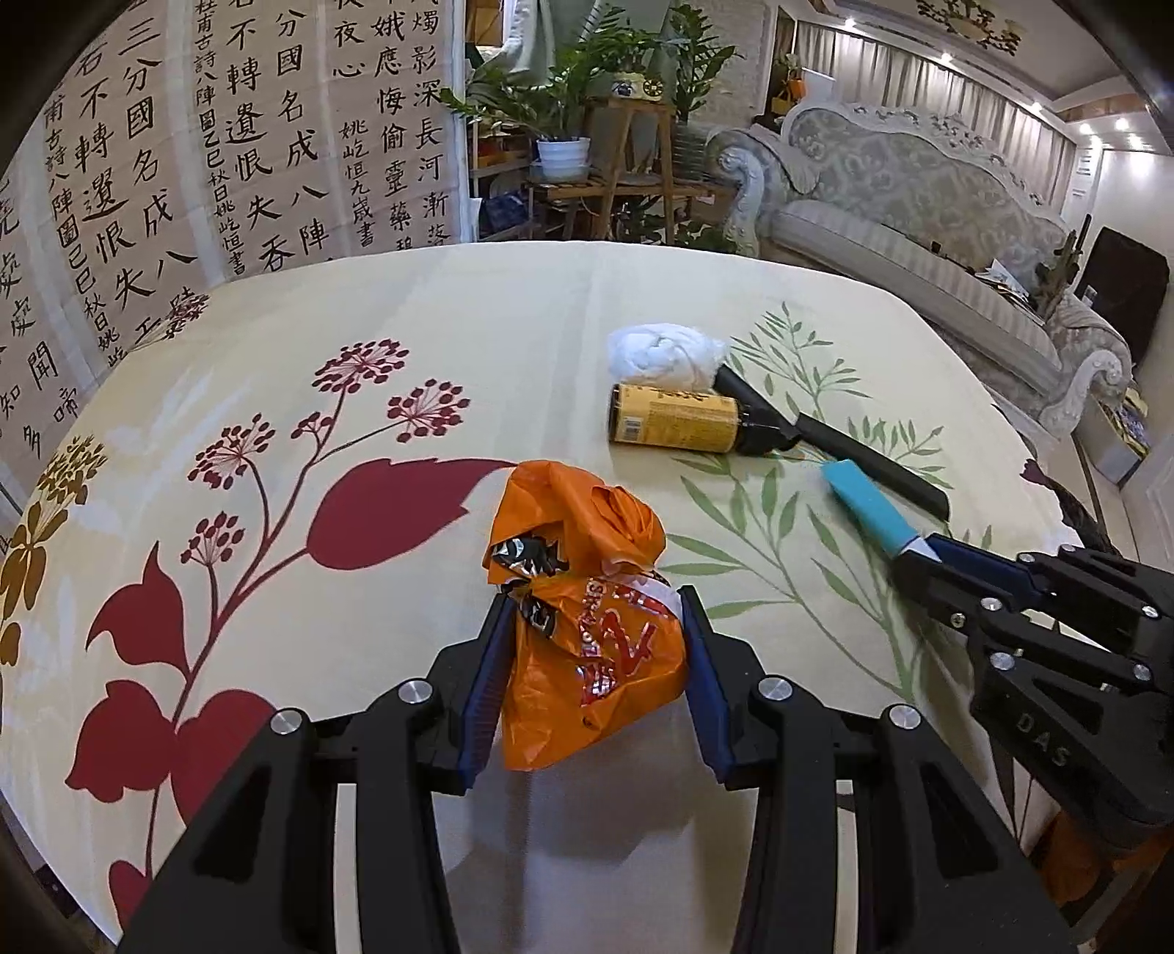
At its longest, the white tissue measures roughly 49 mm.
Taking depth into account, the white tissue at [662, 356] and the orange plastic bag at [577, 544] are 103 mm apart.
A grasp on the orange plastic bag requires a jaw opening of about 38 mm.
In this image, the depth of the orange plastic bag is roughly 105 mm.
